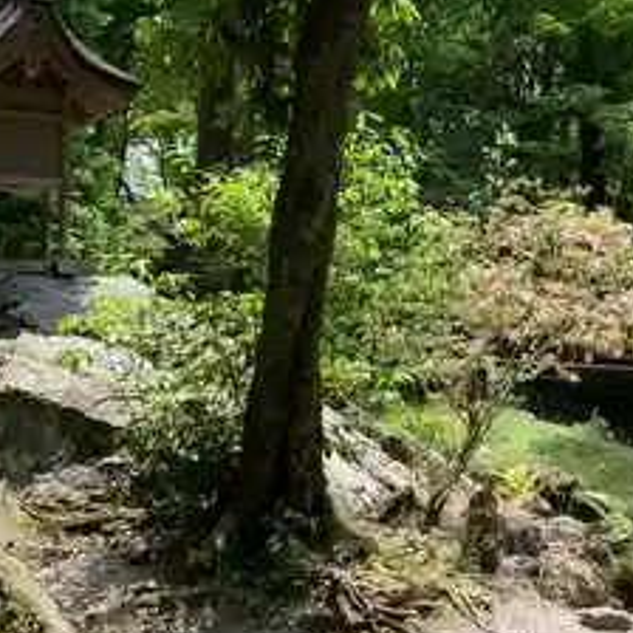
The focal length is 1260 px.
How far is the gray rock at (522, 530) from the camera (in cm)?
768.4
